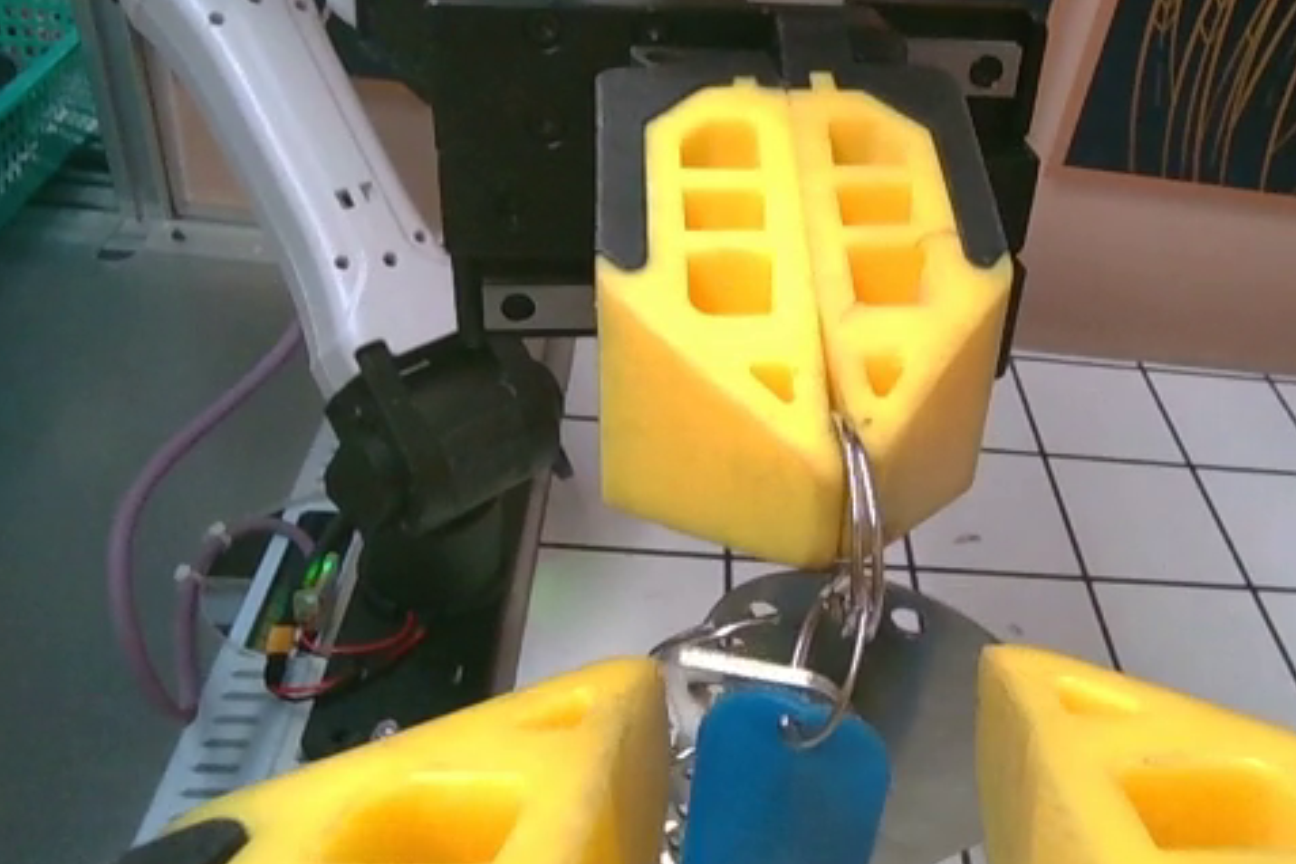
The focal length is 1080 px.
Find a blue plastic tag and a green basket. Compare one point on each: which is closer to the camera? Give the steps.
Blue plastic tag: at (783, 816), depth: about 10.9 cm
Green basket: at (4, 4), depth: about 75.0 cm
Comparison: 10.9 < 75.0
Answer: blue plastic tag
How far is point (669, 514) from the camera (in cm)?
12.7
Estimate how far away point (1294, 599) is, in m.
0.608
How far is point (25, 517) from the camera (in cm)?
51.5
